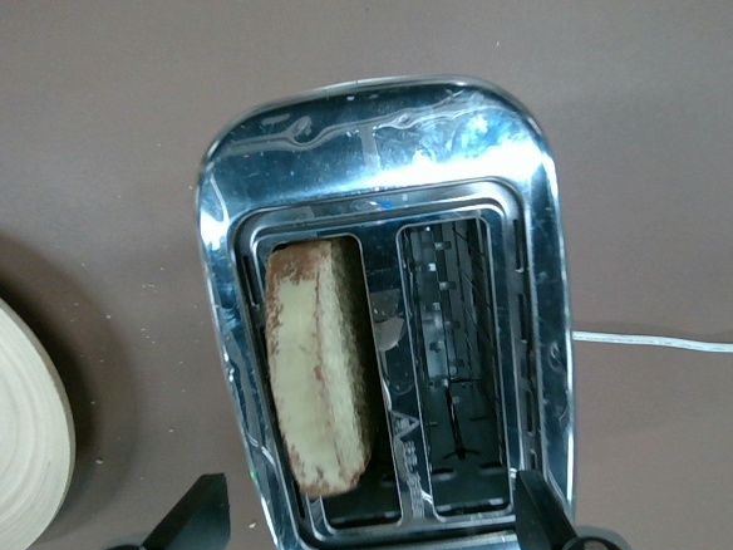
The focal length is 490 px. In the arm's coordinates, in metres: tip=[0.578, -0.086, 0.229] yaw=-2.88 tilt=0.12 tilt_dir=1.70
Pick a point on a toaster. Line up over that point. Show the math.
Toaster: at (431, 170)
Where the gripper would land: (380, 410)
Offset right in the image ≈ 0.022 m
Offset up in the image ≈ 0.102 m
Image right, in the arm's axes = (cos(yaw), sin(yaw)) = (cos(-2.88), sin(-2.88)) = (-0.966, -0.259)
Image up, in the arm's axes = (-sin(yaw), cos(yaw)) = (0.259, -0.966)
Move = offset right × image right + offset up × image up = 0.022 × (-0.966, -0.259) + 0.102 × (0.259, -0.966) = (0.005, -0.104) m
Goal = tip + move = (0.578, -0.086) + (0.005, -0.104) = (0.583, -0.190) m
Length of the move = √(0.005² + (-0.104)²) = 0.104 m
Lined up before the move (within 0.02 m)? 0.104 ≥ 0.02, so no
